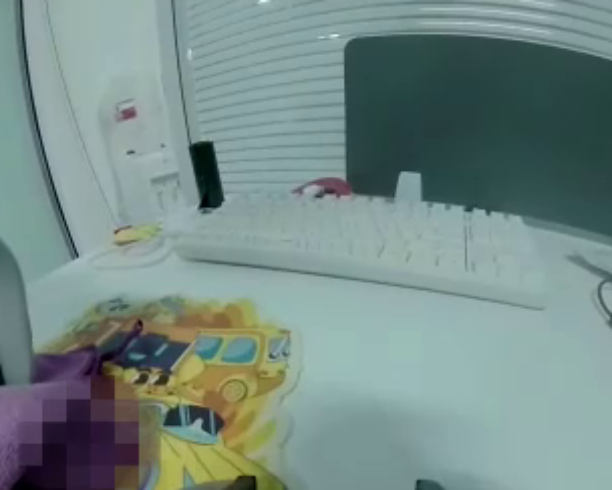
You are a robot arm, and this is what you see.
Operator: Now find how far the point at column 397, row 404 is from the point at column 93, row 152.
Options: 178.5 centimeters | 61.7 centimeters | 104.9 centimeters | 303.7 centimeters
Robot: 178.5 centimeters
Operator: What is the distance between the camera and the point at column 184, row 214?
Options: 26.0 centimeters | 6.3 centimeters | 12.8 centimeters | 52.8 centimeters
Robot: 52.8 centimeters
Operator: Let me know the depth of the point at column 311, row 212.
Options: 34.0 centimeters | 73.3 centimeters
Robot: 34.0 centimeters
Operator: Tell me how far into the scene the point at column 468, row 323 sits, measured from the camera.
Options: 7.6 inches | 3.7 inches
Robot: 7.6 inches
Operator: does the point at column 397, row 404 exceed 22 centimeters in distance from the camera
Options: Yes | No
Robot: No
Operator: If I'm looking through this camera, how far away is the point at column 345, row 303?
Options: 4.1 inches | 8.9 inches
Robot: 8.9 inches
